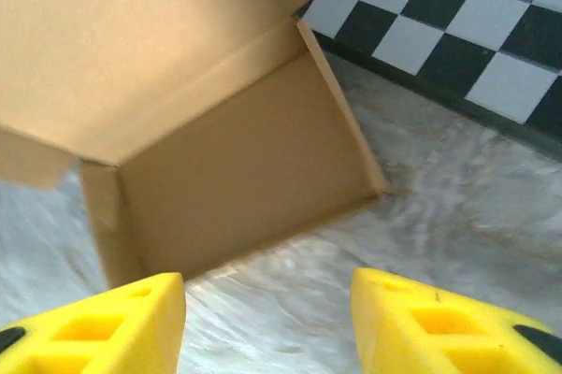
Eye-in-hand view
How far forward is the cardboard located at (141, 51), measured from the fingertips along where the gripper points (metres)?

Around 0.222 metres to go.

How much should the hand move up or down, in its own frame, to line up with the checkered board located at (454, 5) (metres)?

You'd move 0.054 metres up.

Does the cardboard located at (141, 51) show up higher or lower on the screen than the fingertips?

In the frame, the cardboard located at (141, 51) appears higher than the fingertips.

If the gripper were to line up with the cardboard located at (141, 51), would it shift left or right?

The answer is left.

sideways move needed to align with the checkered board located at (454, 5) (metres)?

It's 0.146 metres right.

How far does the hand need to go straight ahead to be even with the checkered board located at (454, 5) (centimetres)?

22.9 centimetres or so.

